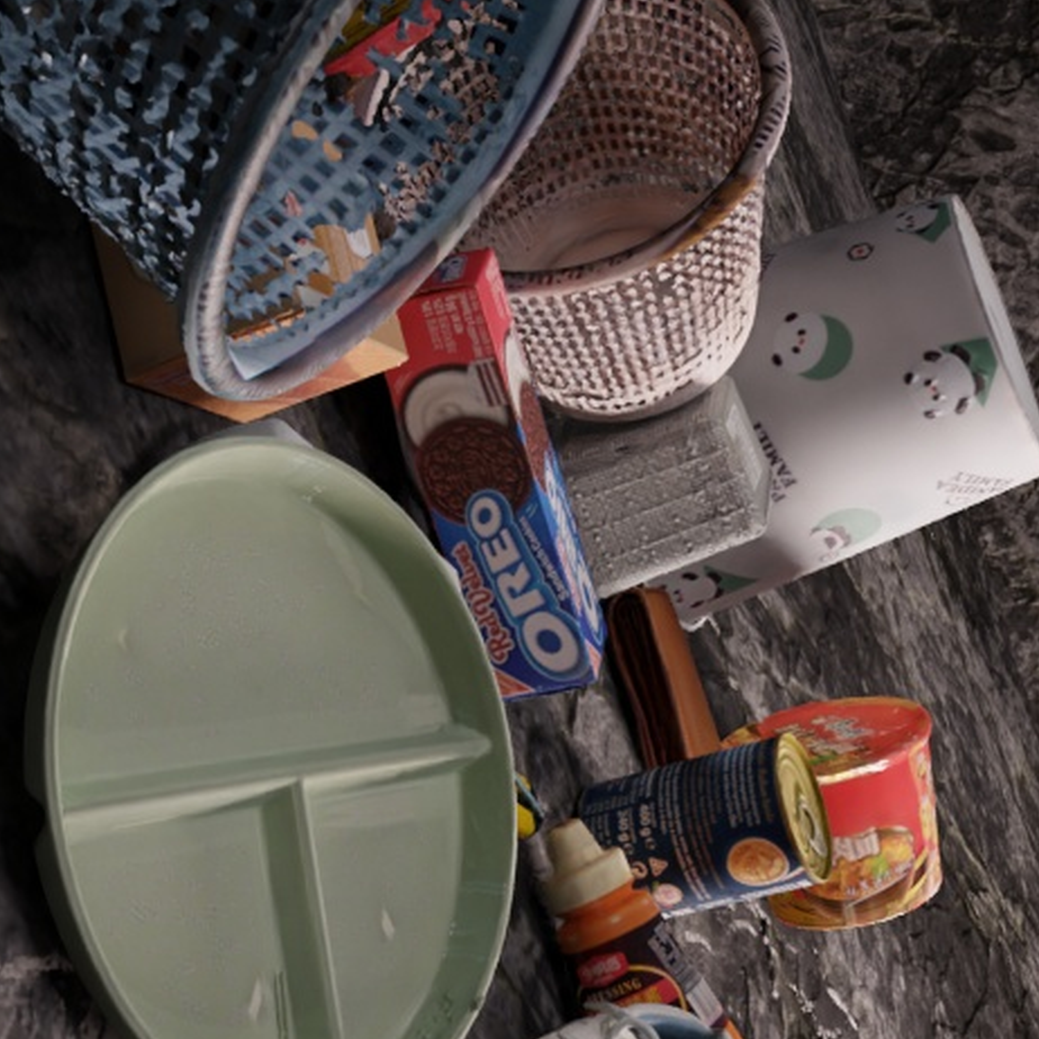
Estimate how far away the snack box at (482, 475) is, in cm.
95.5
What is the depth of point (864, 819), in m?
1.233
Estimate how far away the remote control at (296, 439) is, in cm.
78.8
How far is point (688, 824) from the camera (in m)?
0.997
